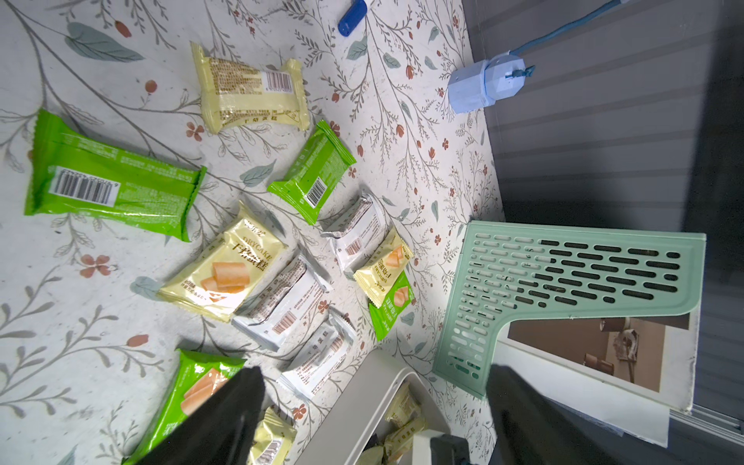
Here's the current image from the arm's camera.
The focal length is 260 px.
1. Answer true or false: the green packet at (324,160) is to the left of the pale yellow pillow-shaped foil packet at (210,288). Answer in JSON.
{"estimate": "false"}
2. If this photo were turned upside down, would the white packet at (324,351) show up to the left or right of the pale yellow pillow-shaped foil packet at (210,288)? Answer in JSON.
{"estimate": "left"}
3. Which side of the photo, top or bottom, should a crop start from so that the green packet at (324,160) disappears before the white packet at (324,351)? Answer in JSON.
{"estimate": "top"}
